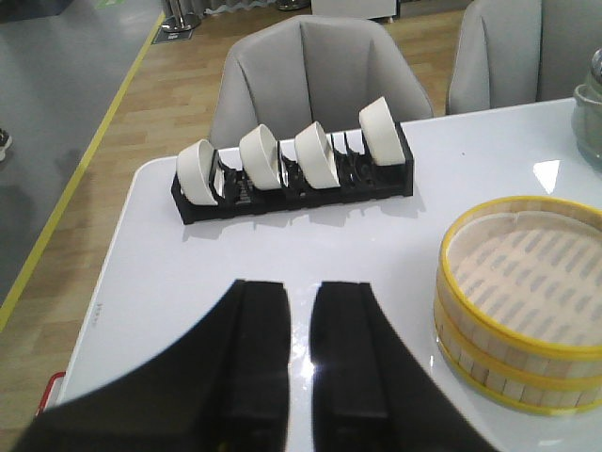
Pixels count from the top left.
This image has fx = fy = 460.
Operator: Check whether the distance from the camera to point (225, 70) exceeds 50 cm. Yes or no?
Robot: Yes.
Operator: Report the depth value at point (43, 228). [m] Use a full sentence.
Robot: The range from the camera to point (43, 228) is 2.045 m.
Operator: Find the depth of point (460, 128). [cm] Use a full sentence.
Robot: Looking through the camera, point (460, 128) is about 90.9 cm away.
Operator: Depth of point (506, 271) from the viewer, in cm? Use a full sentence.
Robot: Looking through the camera, point (506, 271) is about 53.1 cm away.
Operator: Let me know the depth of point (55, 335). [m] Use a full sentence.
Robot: Point (55, 335) sits 1.618 m from the camera.
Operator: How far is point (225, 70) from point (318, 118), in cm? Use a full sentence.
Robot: Between point (225, 70) and point (318, 118), the distance is 23.4 cm.
